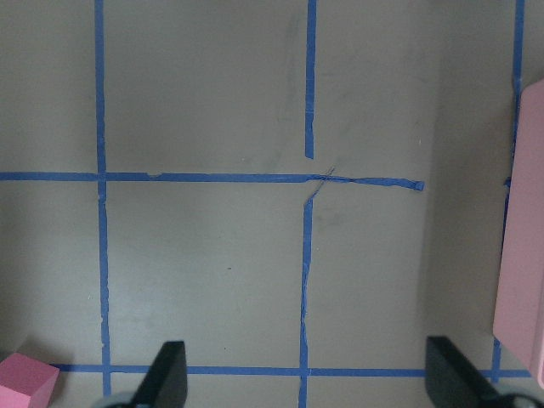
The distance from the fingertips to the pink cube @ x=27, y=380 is four hundred twenty-seven millimetres.
